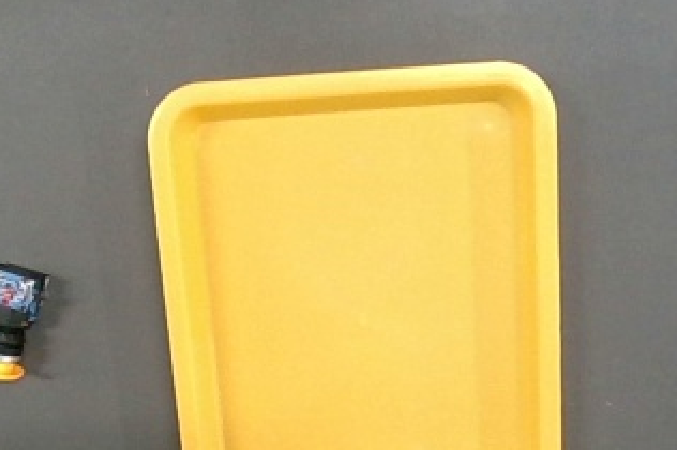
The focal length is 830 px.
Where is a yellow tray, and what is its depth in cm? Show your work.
Position in the image: (356, 232)
Endpoints: (170, 326), (557, 300)
Apparent span = √((557 - 170)² + (326 - 300)²) = 388 px
Actual span ≈ 26.1 cm
Depth = focal length · actual span / apparent span = 830 · 26.1 / 388 = 55.8 cm
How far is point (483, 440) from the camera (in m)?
0.603
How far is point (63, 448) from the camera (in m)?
0.623
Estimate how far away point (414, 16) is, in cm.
54.7
